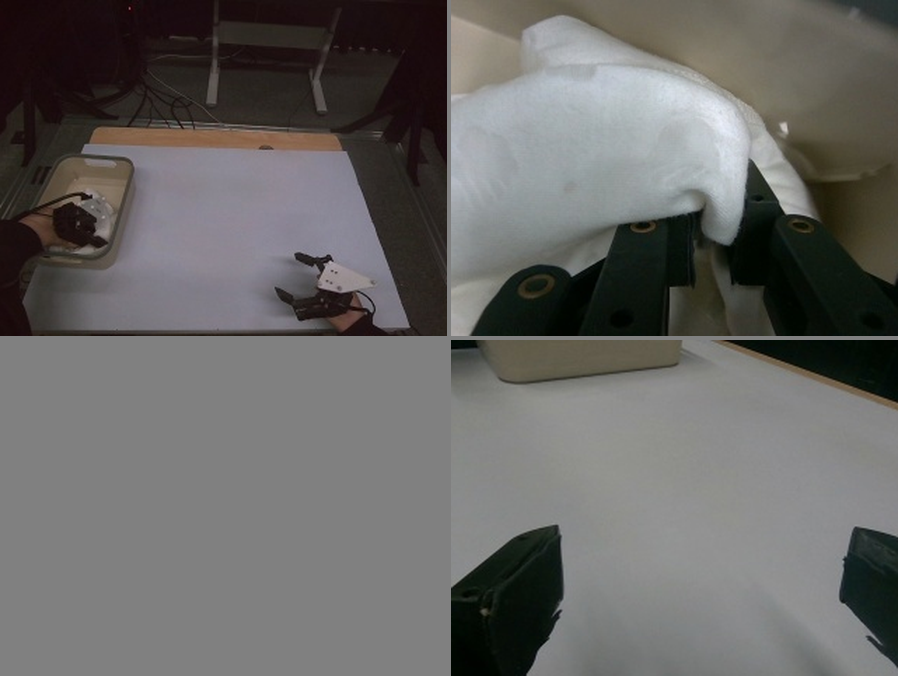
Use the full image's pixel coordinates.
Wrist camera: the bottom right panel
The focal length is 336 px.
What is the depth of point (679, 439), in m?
0.309
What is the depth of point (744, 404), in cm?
38.5
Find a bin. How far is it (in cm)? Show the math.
Location: (579, 359)
Opposite edges: (488, 361), (678, 361)
Size in the image = 678 - 488 = 190 px
Real size ≈ 23.7 cm
Depth = focal length * real size / size in the image = 336 * 23.7 / 190 = 41.9 cm
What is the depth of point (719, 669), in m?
0.148
